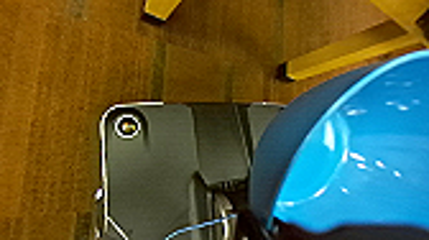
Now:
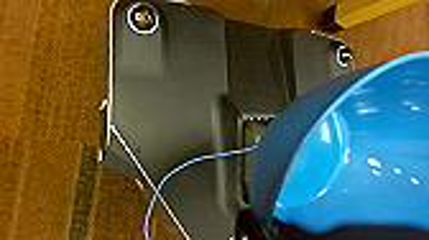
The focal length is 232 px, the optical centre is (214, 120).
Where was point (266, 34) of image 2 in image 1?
[228, 107]
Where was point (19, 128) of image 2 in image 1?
[18, 208]
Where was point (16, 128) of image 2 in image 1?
[16, 209]
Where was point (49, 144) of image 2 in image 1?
[46, 218]
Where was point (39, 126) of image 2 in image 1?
[36, 203]
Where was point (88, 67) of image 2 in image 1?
[78, 145]
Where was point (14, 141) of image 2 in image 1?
[14, 220]
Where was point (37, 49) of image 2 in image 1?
[32, 138]
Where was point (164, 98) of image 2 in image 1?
[148, 184]
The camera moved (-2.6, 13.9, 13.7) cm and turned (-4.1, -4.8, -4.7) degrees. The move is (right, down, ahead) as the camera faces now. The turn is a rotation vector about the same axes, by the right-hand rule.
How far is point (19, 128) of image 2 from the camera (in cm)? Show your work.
In image 1: (18, 208)
Lens distortion: small
With the camera's turn undone = (18, 208) rotated by (4.1, 4.8, 4.7) degrees = (48, 171)
Shift in y = 171 - 128 = 43 px
Pixels from centre = 171 - 120 = 51 px
Depth = (focal length · move down - pixels from centre · move ahead) / shift = (232 · 13.9 - 51 · 13.7) / 43 = (3224.8 - 698.7) / 43 = 2526.1 / 43 = 58.7 cm
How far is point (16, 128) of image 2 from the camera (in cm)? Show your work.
In image 1: (16, 209)
Lens distortion: small
With the camera's turn undone = (16, 209) rotated by (4.1, 4.8, 4.7) degrees = (46, 171)
Shift in y = 171 - 128 = 43 px
Pixels from centre = 171 - 120 = 51 px
Depth = (focal length · move down - pixels from centre · move ahead) / shift = (232 · 13.9 - 51 · 13.7) / 43 = (3224.8 - 698.7) / 43 = 2526.1 / 43 = 58.7 cm
